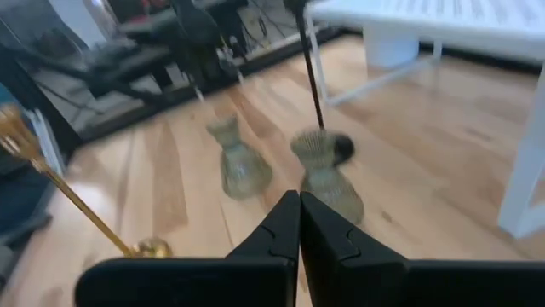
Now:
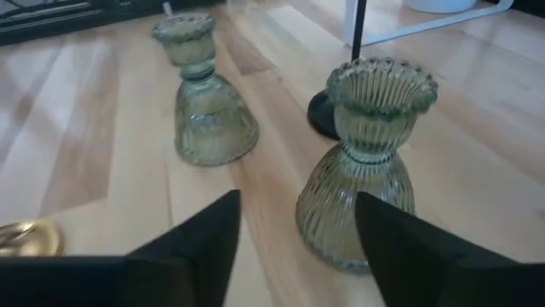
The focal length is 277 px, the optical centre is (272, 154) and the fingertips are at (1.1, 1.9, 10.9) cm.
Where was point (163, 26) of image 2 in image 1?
[212, 124]
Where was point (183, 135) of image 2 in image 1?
[227, 181]
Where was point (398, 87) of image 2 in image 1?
[317, 139]
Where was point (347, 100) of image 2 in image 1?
[299, 151]
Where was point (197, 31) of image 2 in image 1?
[230, 125]
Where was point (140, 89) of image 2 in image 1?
[193, 156]
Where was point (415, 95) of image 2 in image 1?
[326, 144]
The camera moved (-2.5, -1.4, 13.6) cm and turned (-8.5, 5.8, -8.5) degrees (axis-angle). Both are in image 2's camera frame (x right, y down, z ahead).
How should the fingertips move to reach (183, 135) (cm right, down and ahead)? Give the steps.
In image 1: (227, 181)
Lens distortion: small, but the parallax is too slight for a reliable depth
Estimated depth ≈ 20.7 cm
Right of the camera = (x − centre x) × depth ÷ focal length = (183 − 272) × 20.7 ÷ 277 = -6.7 cm
Down from the camera = (y − centre y) × depth ÷ focal length = (135 − 154) × 20.7 ÷ 277 = -1.4 cm
From the fingertips = (right, down, depth) − fingertips = (-6.7, -1.4, 20.7) − (1.1, 1.9, 10.9) = (-7.8, -3.3, 9.8) cm
Would the fingertips close on that exact spot? no
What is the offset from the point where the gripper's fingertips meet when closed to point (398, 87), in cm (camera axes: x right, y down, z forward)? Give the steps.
In image 1: (317, 139)
Lens distortion: small
Corrected for the turn = (317, 139) rotated by (8.5, -5.8, 8.5) degrees = (294, 103)
Parallax in x = 294 − 398 = -104 px
Pixels from centre = 294 − 272 = 22 px
Depth = (focal length × move right − pixels from centre × move ahead) ÷ parallax = (277 × (-2.5) − 22 × 13.6) ÷ (-104) = (-692.5 − 299.2) ÷ (-104) = -991.7 ÷ (-104) = 9.5 cm
Right of the camera = (x − centre x) × depth ÷ focal length = (398 − 272) × 9.5 ÷ 277 = 4.3 cm
Down from the camera = (y − centre y) × depth ÷ focal length = (87 − 154) × 9.5 ÷ 277 = -2.3 cm
From the fingertips = (right, down, depth) − fingertips = (4.3, -2.3, 9.5) − (1.1, 1.9, 10.9) = (3.2, -4.2, -1.4) cm
Would the fingertips close on that exact spot? no
